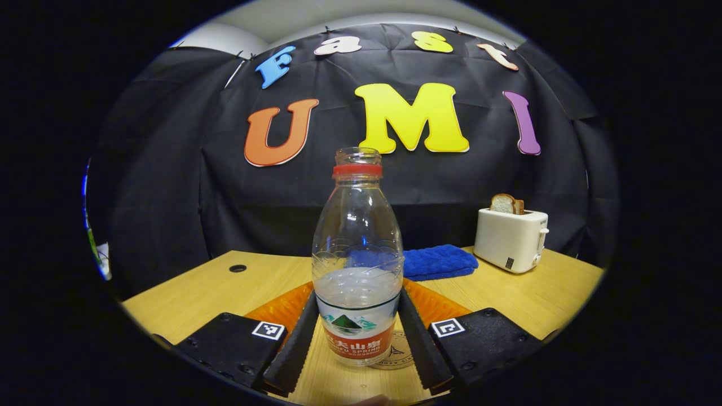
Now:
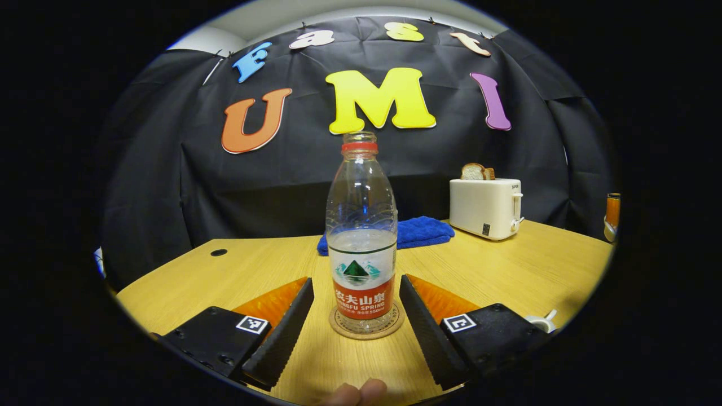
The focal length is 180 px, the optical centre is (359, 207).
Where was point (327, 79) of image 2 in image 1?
[356, 91]
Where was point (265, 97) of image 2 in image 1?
[290, 107]
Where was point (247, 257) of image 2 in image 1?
[267, 277]
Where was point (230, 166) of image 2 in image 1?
[252, 179]
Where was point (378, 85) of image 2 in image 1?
[410, 102]
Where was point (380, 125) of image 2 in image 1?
[412, 147]
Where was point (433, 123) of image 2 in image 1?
[466, 147]
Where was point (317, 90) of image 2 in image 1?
[345, 103]
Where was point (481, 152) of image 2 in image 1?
[512, 180]
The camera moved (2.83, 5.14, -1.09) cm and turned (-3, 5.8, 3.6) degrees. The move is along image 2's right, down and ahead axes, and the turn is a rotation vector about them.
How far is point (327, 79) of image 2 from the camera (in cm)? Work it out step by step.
Match in image 1: (356, 91)
Lens distortion: too large to triangulate
Depth by eye: about 47.5 cm
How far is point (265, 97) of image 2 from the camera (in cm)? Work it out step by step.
Match in image 1: (290, 107)
Lens distortion: too large to triangulate
Depth by eye: about 49.6 cm
